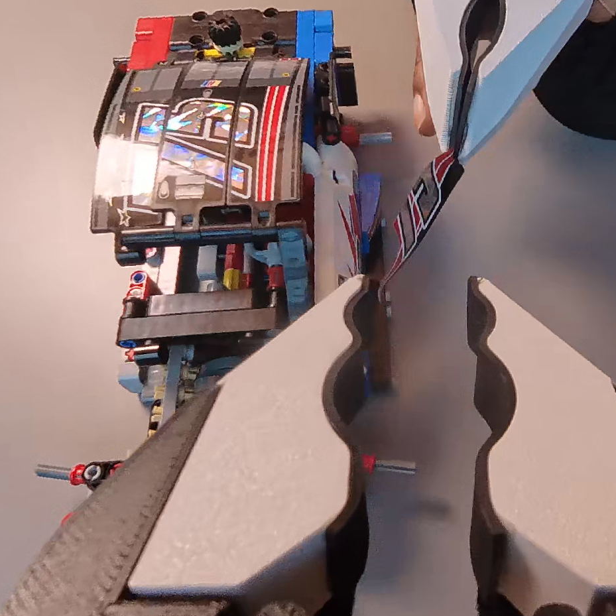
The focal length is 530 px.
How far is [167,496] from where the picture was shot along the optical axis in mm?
79

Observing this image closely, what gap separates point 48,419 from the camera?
23.8 cm

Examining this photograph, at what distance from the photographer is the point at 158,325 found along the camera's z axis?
0.615 feet

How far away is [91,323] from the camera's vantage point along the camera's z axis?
0.841ft

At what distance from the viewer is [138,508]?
7.8 cm
